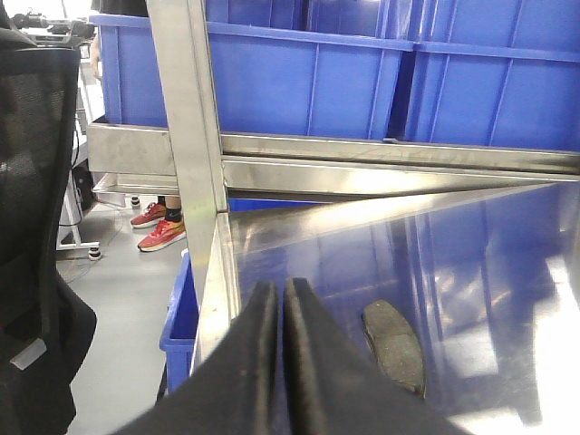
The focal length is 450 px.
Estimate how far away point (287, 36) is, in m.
0.646
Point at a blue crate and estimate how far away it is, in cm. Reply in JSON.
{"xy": [179, 317], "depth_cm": 88.9}
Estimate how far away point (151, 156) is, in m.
0.651
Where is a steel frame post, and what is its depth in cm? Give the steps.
Location: (195, 136)
Opposite edges: (172, 151), (220, 143)
Span in pixels = √((220 - 172)² + (151 - 143)²) = 49 px
Actual span ≈ 6.4 cm
Depth = focal length × actual span / span in pixels = 450 × 6.4 / 49 = 58.8 cm
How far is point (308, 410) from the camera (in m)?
0.071
